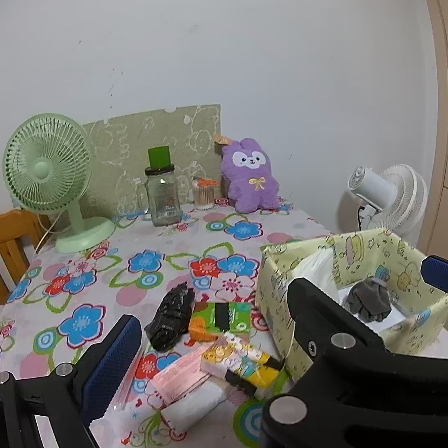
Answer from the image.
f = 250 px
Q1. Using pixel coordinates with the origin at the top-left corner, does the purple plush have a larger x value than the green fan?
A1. yes

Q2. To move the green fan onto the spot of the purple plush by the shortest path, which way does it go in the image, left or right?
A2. right

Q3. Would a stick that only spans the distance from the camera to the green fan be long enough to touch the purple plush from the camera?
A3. no

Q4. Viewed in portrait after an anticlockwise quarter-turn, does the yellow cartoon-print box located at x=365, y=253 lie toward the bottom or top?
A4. top

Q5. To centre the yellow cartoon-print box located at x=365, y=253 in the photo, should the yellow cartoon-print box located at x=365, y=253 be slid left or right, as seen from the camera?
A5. left

